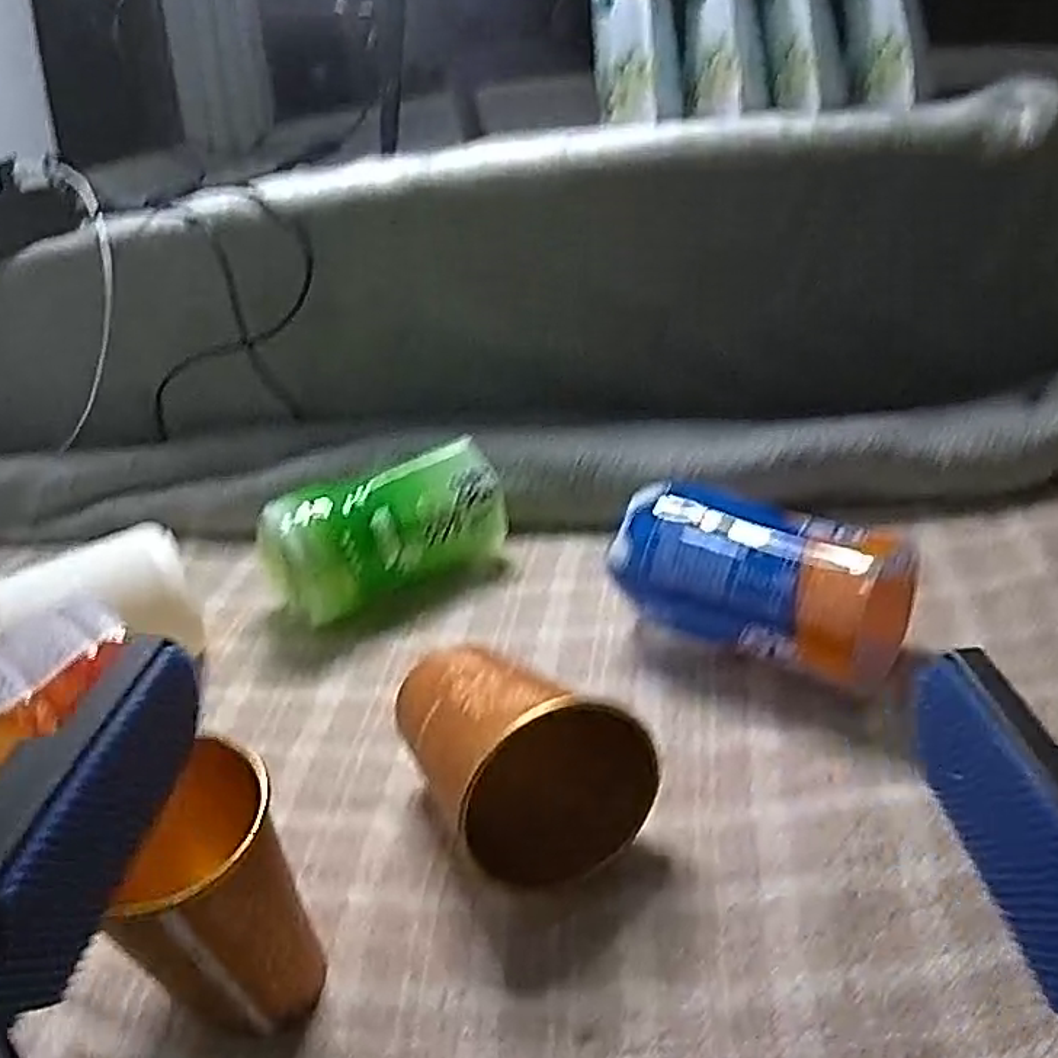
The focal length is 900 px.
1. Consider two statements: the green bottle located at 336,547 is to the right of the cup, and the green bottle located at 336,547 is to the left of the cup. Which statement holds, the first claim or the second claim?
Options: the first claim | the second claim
the second claim
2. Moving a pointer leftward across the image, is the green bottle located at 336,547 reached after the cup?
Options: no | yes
yes
